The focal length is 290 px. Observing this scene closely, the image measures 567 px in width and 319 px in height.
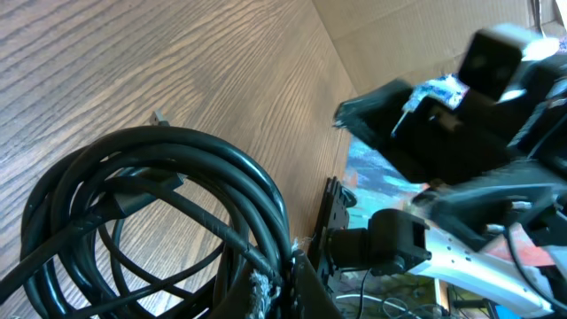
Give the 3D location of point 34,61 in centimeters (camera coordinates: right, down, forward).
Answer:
(-19.5, -7.7, 22.3)

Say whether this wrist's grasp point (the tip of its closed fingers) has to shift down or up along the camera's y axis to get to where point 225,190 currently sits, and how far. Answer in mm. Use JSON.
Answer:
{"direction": "up", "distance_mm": 24}

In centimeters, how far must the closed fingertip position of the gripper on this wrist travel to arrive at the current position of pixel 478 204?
13.3

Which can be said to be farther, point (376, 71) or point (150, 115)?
point (376, 71)

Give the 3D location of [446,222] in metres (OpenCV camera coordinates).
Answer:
(0.095, 0.037, 0.167)

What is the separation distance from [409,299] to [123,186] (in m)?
1.561

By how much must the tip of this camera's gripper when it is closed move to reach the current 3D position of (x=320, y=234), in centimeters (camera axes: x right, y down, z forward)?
(6.2, 9.4, 39.9)

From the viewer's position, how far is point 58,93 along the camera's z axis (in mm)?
232

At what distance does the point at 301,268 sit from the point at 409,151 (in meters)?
0.210

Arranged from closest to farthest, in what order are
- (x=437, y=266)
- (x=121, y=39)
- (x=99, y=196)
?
(x=99, y=196) → (x=121, y=39) → (x=437, y=266)

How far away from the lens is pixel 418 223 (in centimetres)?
41.6

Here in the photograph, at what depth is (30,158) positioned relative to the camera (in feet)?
0.685

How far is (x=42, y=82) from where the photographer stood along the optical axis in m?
0.224

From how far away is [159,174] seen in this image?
0.314ft

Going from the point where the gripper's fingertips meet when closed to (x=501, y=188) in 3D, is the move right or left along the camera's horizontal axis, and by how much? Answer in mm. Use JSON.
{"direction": "right", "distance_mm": 122}

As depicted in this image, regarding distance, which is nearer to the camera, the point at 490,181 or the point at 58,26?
the point at 490,181

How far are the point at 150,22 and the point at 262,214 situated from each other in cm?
31.8

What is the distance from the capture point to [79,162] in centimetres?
9.0

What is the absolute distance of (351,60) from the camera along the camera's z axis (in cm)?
83.1

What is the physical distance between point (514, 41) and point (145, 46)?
1.070ft

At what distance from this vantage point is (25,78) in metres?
0.216

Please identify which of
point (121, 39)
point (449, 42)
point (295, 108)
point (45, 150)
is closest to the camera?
point (45, 150)

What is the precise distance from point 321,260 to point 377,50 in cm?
60.5

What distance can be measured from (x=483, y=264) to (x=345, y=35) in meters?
0.633

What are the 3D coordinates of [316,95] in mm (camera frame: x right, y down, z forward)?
(72, -144, 642)

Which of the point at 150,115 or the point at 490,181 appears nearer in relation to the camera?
the point at 490,181

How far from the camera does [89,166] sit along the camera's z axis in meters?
0.091
